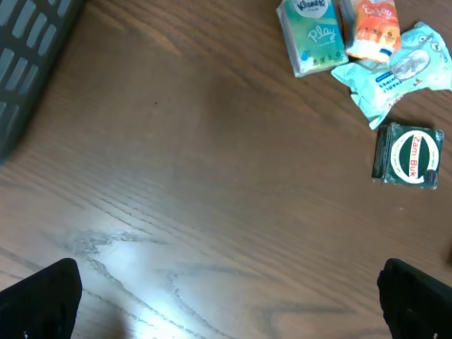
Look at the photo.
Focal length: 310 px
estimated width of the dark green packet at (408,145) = 6.5 cm
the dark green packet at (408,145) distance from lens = 32.2 cm
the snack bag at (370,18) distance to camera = 28.7 cm
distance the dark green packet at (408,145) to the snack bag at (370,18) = 13.3 cm
